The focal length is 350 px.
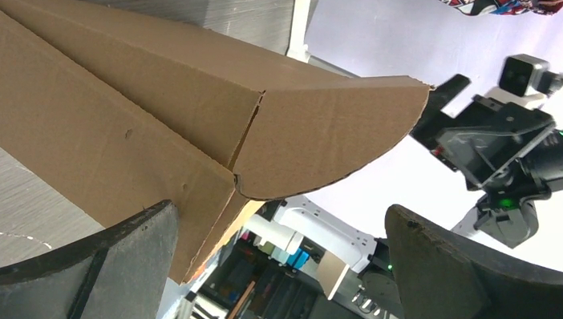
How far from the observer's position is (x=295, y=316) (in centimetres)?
416.7

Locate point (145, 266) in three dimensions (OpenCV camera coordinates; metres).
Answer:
(-0.039, 0.031, 0.100)

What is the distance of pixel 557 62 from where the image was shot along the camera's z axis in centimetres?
66.9

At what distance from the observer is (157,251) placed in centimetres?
11.0

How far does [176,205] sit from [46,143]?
0.274ft

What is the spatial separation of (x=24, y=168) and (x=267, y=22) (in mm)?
415

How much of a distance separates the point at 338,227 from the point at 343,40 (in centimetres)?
43.1

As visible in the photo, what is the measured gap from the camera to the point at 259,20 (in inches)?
21.01

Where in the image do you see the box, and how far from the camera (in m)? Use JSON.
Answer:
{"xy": [106, 116], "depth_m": 0.151}

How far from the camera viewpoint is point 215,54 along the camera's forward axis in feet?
0.628

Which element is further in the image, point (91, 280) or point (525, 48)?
point (525, 48)

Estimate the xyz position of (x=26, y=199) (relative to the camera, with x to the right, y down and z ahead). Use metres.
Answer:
(-0.217, 0.035, 0.295)

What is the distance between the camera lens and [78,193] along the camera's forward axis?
0.167 metres

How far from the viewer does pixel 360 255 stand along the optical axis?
0.632 m

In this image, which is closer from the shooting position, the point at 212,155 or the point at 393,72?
the point at 212,155

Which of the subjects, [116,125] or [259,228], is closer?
[116,125]

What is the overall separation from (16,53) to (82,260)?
13.8cm

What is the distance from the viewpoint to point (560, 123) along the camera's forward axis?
0.708 meters
